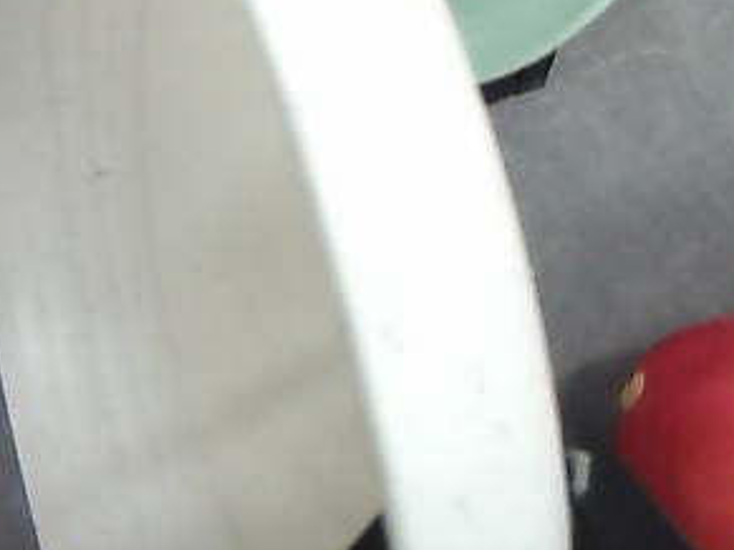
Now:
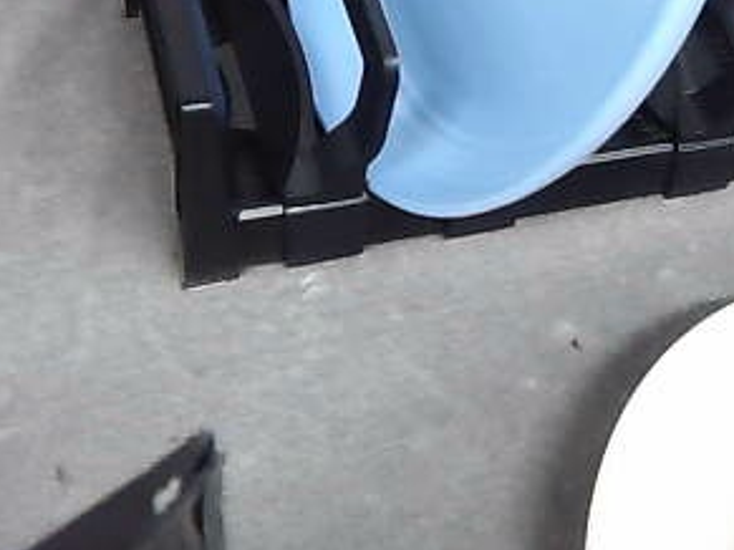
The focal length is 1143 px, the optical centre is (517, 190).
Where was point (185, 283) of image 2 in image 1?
out of view
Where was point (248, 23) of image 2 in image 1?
out of view
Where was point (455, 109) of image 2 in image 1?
out of view
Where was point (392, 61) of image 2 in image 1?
out of view
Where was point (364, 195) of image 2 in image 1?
out of view
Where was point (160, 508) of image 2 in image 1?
on the gripper
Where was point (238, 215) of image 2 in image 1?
out of view
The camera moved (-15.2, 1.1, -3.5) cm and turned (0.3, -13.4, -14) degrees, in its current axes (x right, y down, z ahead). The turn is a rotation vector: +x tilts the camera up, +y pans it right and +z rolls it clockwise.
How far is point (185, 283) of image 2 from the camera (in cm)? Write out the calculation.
Match in image 1: out of view, so can't triangulate
Estimated depth ≈ 33.1 cm
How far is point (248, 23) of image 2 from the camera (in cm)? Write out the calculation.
Match in image 1: out of view, so can't triangulate
Estimated depth ≈ 37.1 cm
